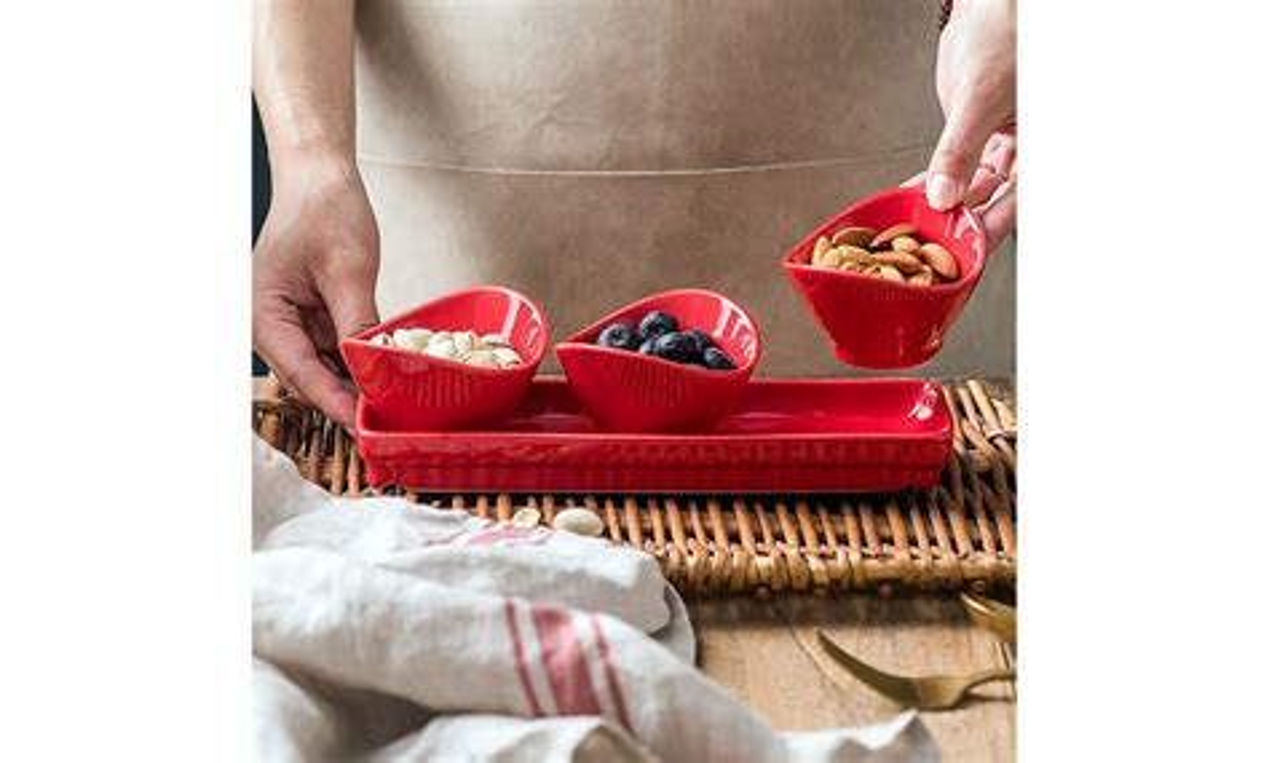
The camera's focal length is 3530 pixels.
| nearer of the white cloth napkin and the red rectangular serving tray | the white cloth napkin |
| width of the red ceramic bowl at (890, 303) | 0.1 metres |
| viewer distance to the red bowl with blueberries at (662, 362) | 1.7 metres |
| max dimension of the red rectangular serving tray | 0.3 metres |
